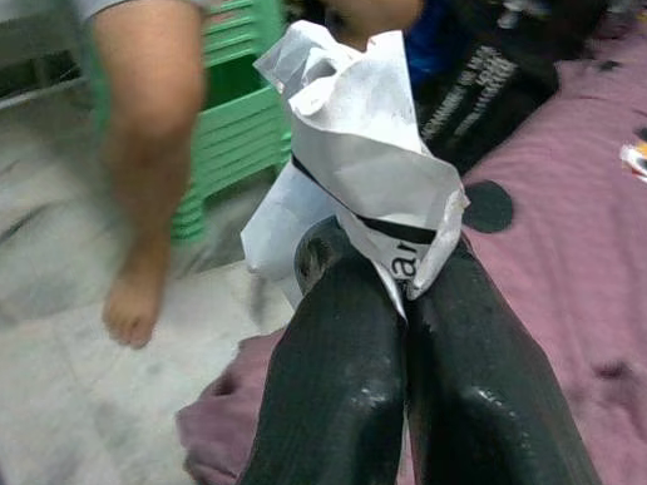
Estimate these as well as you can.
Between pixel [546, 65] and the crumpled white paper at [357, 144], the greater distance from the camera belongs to pixel [546, 65].
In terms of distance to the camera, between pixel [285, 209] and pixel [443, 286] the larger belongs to pixel [285, 209].
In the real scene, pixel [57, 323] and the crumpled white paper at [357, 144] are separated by 97.3 cm, point to point.
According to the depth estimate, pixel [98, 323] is 91.3 cm from the camera.
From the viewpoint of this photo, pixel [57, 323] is 90.9 cm away.
